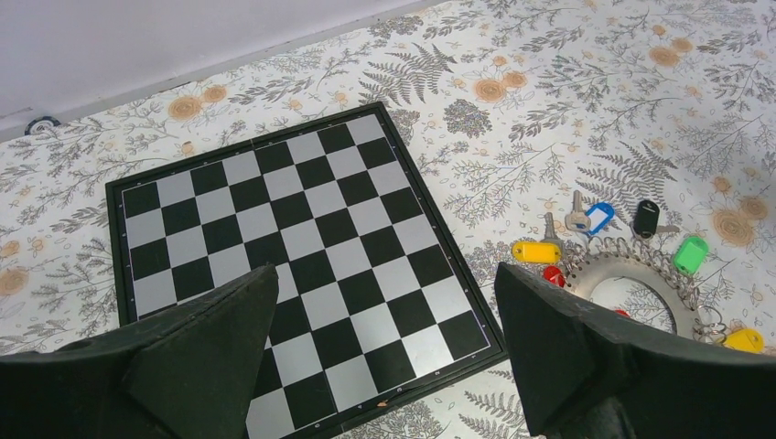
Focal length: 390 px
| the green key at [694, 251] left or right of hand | right |
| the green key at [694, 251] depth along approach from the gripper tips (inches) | 6.3 |
